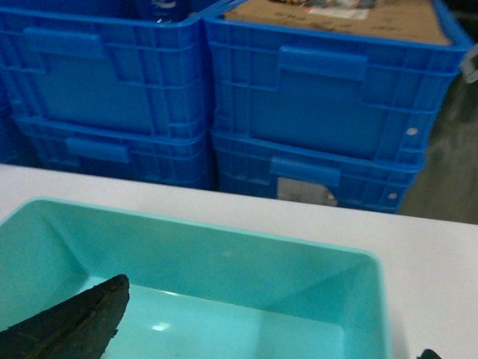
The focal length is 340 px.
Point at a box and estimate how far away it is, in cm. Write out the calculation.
Position in the image: (254, 166)
Opposite edges: (217, 161), (411, 185)
Span in the image = sqrt((411 - 217)^2 + (185 - 161)^2) = 195 px
Real span: about 30.9 cm
Distance from the camera = focal length * real span / span in the image = 340 * 30.9 / 195 = 53.9 cm
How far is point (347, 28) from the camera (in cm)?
43.7
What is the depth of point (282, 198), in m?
0.600
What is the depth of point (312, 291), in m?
0.285
